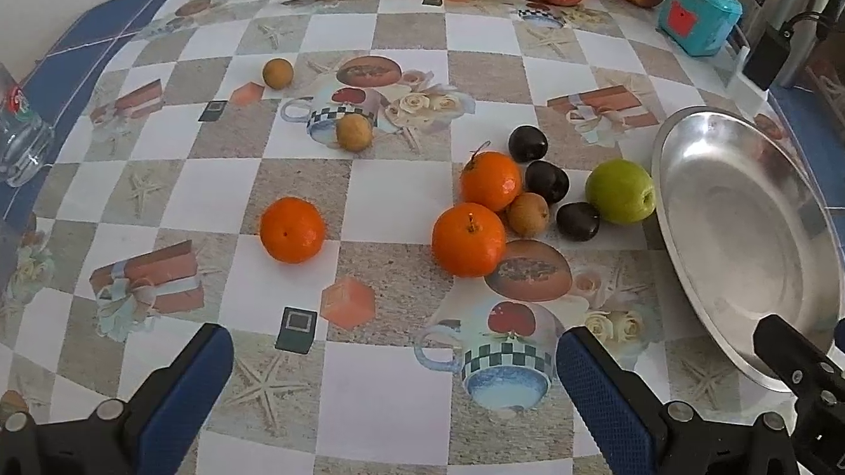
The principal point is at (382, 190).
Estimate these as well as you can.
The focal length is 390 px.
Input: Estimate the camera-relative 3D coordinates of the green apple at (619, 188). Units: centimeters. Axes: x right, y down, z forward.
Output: [12.9, -1.4, 19.4]
